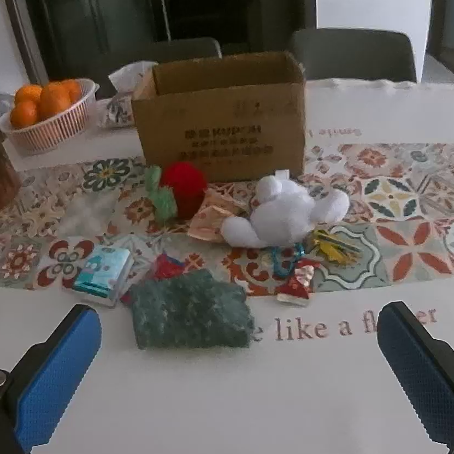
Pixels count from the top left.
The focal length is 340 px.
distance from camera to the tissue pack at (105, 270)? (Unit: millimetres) In camera coordinates, the tissue pack at (105, 270) has a depth of 372 millimetres.
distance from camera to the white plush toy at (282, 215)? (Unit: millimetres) In camera coordinates, the white plush toy at (282, 215) has a depth of 378 millimetres.
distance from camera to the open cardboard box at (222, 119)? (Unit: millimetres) In camera coordinates, the open cardboard box at (222, 119) has a depth of 431 millimetres.
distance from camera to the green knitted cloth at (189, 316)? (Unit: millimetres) In camera coordinates, the green knitted cloth at (189, 316) has a depth of 321 millimetres.
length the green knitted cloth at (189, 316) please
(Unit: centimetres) The maximum extent of the green knitted cloth at (189, 316) is roughly 11.9 centimetres.
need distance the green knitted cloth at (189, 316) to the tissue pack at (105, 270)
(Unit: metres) Between the green knitted cloth at (189, 316) and the tissue pack at (105, 270), the distance is 0.125 metres.
